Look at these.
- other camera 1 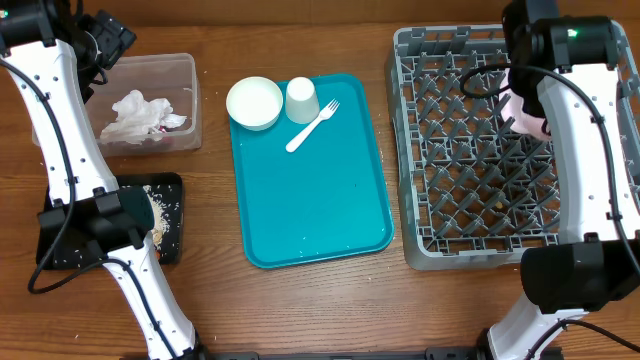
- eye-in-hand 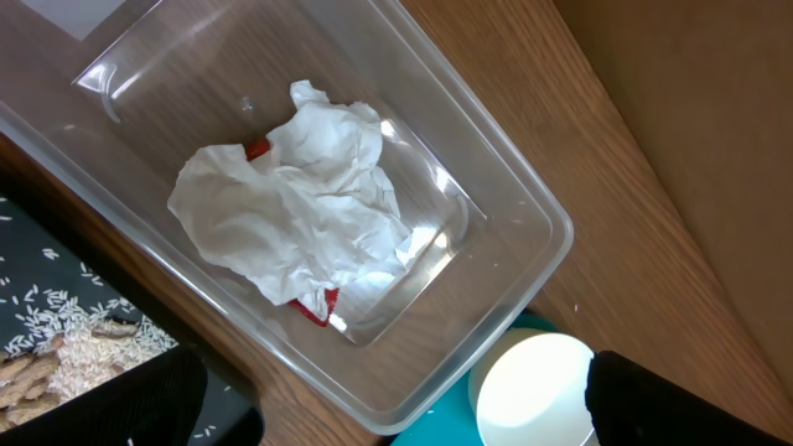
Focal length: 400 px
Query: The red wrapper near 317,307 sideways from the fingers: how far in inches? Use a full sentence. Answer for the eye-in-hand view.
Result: The sideways correction needed to align the end effector with the red wrapper near 317,307 is 2.1 inches left.
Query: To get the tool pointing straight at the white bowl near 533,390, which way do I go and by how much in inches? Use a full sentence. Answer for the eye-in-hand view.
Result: Before approaching the white bowl near 533,390, the arm must first move 4.9 inches right and 8.9 inches down.
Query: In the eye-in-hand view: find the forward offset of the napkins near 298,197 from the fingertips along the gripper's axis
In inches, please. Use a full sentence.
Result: In the gripper's forward direction, the gap from the tips to the napkins near 298,197 measures 7.3 inches.
